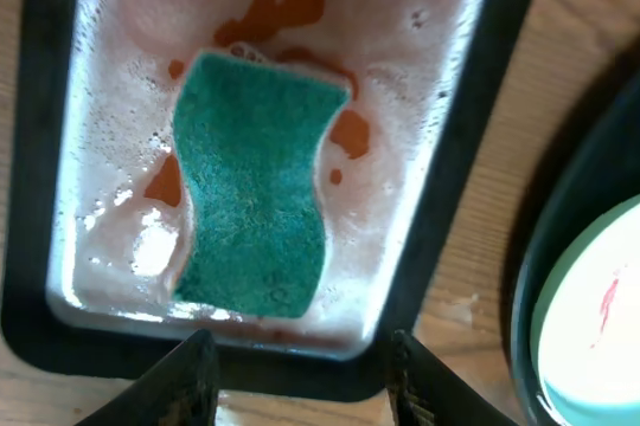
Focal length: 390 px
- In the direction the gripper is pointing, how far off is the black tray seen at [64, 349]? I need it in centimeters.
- roughly 6.2 cm
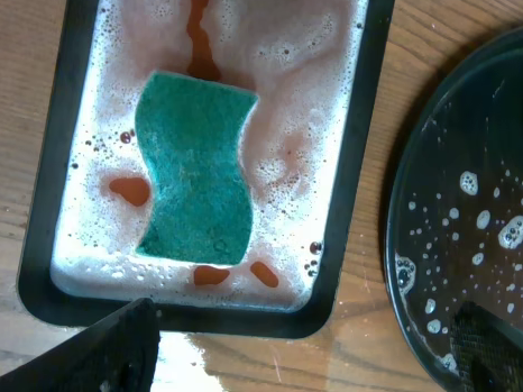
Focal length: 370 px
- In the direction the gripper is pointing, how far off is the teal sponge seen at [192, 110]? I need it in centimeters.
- roughly 15.2 cm
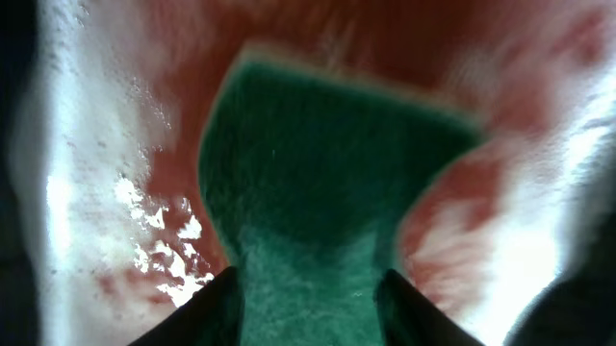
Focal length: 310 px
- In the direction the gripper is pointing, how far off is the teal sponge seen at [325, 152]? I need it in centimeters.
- roughly 1.9 cm
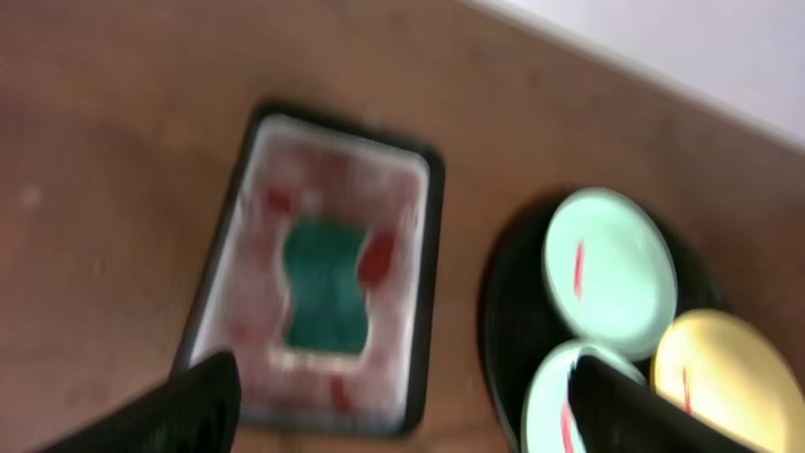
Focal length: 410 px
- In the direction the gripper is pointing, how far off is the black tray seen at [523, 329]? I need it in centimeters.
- roughly 25.6 cm
